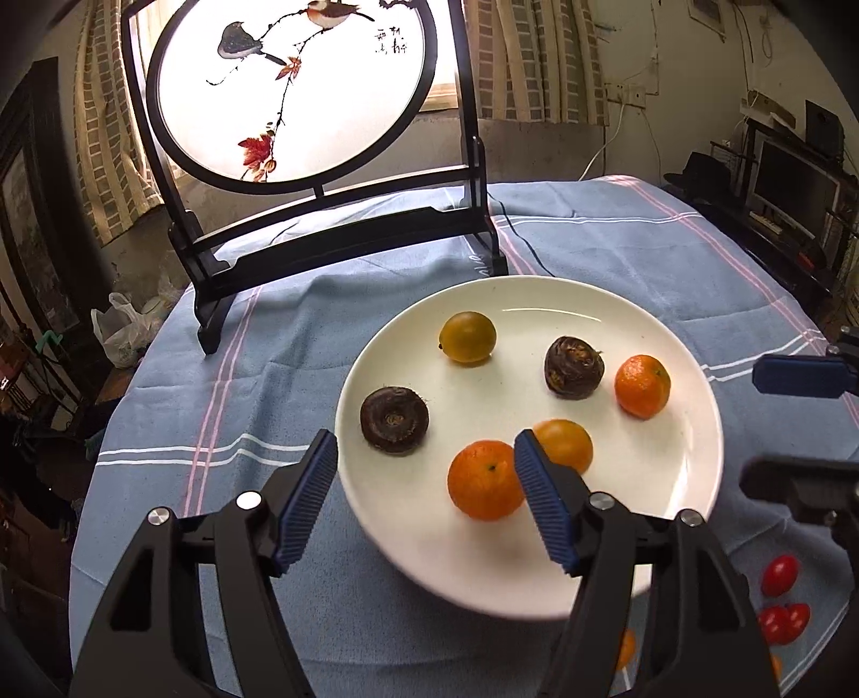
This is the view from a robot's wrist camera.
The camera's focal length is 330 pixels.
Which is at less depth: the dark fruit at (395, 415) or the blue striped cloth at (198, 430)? the dark fruit
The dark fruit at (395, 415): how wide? approximately 4.2 cm
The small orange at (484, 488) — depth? approximately 14.9 cm
